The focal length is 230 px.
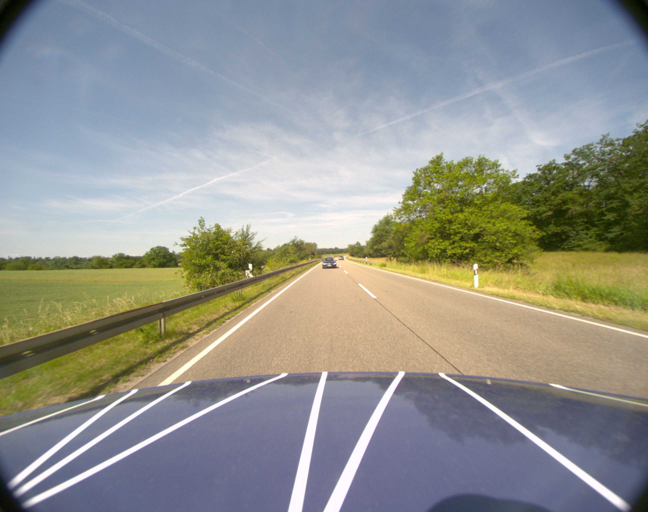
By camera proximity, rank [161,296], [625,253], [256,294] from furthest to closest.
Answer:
[625,253] → [161,296] → [256,294]

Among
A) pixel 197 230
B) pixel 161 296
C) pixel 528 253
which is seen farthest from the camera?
pixel 161 296

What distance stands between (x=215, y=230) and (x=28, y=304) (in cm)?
1914

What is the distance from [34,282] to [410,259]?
2361 inches

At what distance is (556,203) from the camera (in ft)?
158

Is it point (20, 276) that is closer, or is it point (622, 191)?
point (622, 191)

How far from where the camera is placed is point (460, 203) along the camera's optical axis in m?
24.0

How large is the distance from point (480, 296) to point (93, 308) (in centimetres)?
2586

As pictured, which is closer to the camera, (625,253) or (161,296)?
(161,296)

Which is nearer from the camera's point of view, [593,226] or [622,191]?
[622,191]

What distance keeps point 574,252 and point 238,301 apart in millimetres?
62159

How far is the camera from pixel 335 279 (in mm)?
16376

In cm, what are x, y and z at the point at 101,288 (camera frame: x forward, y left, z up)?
(3123, 3070, -405)

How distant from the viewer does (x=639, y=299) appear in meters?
5.90

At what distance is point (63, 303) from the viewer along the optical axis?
2111 centimetres

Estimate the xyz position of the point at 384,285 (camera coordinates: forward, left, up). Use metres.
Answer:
(12.27, -3.22, -1.45)

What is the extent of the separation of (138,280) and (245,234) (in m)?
35.9

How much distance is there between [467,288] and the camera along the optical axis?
10071mm

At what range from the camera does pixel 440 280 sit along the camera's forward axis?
14.2 m

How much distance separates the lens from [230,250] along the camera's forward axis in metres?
17.5

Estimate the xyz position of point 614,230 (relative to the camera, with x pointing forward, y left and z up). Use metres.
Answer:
(41.96, -53.35, 5.10)

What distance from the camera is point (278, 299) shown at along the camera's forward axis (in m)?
9.22

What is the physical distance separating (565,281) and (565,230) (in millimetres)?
59957
